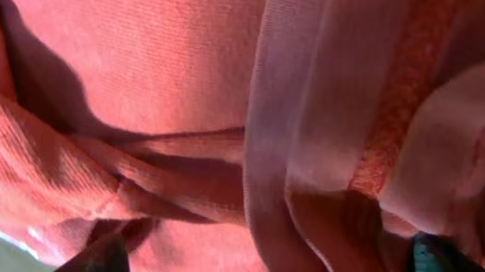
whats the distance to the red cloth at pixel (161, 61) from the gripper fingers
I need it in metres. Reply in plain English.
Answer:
The distance from the fingertips to the red cloth at pixel (161, 61) is 0.053m.
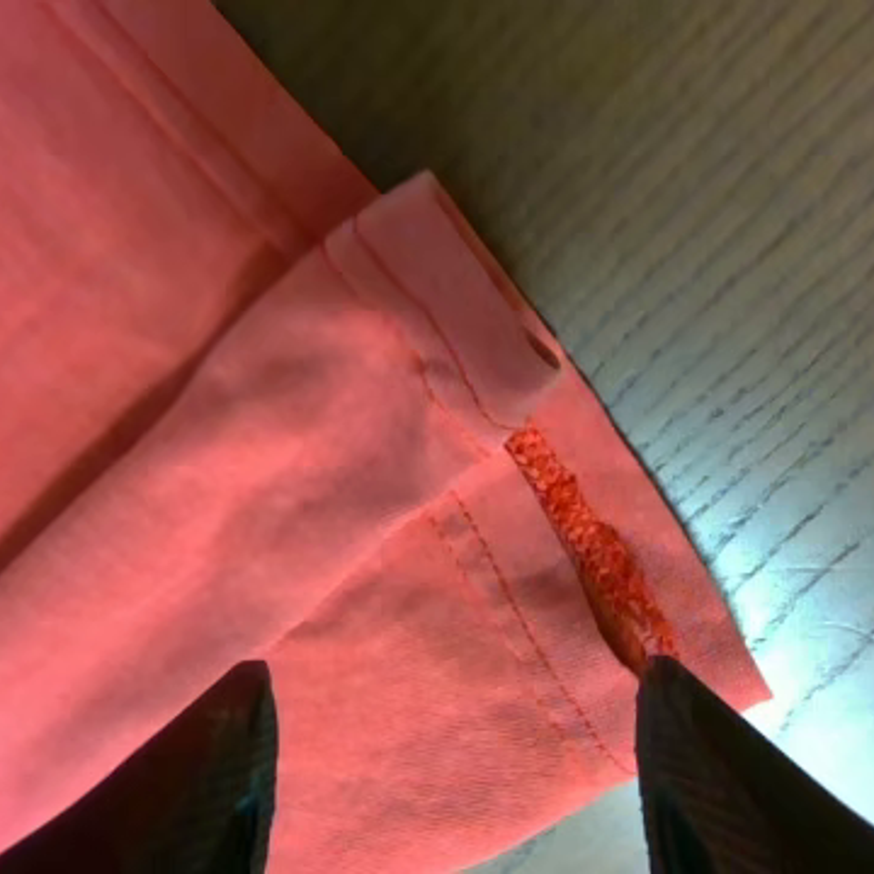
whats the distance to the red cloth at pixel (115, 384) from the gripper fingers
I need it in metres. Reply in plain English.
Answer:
The distance from the fingertips to the red cloth is 0.084m.
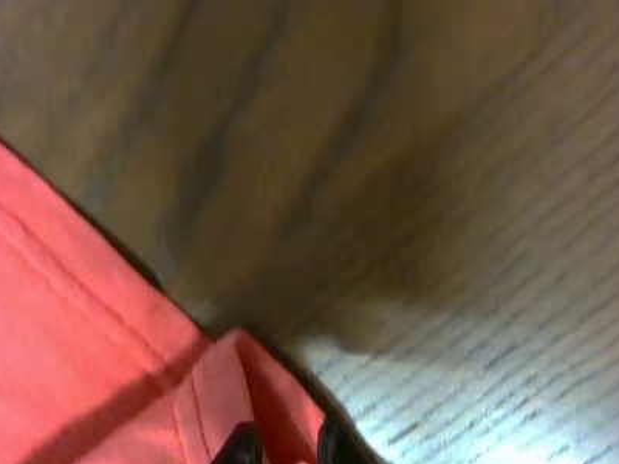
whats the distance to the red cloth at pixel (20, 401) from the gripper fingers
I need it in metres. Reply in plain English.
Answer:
The distance from the fingertips to the red cloth is 0.081m.
